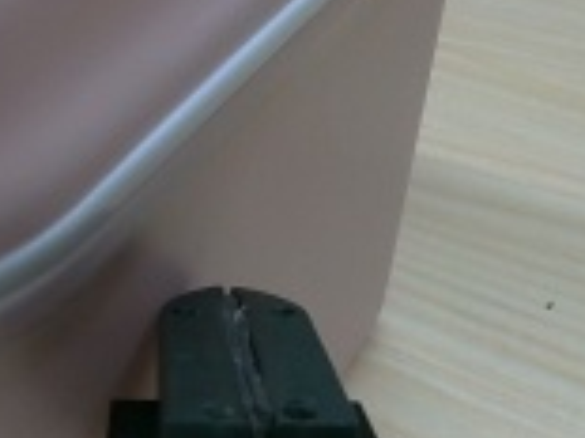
Q1. Tell me the distance from the viewpoint to pixel (213, 285).
A1. 0.110 metres.

Q2. How far is pixel (466, 375) from me, looking through this camera?
A2. 0.224 metres.

Q3. please estimate depth for pixel (47, 390)
A3. 0.084 metres.

Q4. I'd like the distance from the camera to pixel (318, 88).
A4. 0.113 metres.

Q5. I want to know how far pixel (5, 115) is from the camera.
A5. 0.069 metres.

Q6. What's the camera depth reading for pixel (194, 364)?
A6. 0.085 metres.

Q7. At what distance from the camera does pixel (488, 311) appear?
A7. 0.241 metres.

Q8. How far from pixel (47, 390) is pixel (466, 375)?
A8. 0.158 metres.

